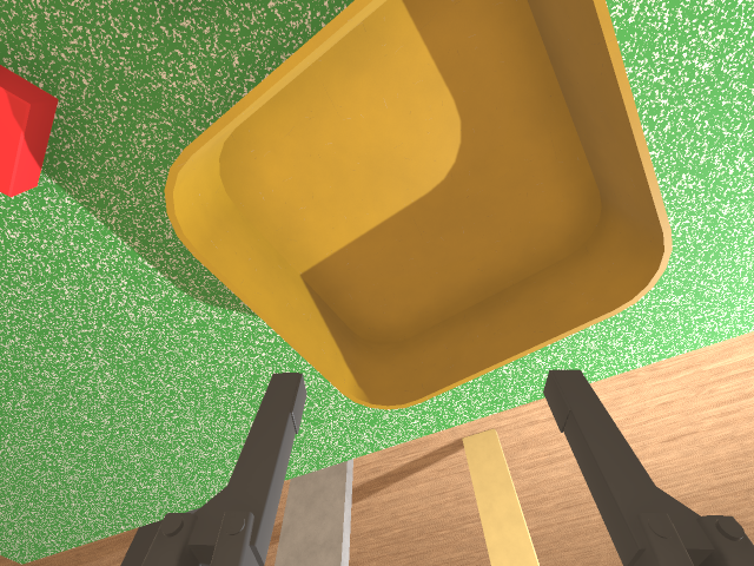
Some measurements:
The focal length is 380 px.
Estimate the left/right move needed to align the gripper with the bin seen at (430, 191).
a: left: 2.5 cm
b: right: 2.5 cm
b
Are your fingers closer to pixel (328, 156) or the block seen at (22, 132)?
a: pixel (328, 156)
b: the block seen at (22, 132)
a
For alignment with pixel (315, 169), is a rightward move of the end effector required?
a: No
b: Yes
a
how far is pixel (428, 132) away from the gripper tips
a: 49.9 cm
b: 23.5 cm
b
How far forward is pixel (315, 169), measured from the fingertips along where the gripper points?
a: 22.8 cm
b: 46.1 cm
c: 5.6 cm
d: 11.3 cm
a
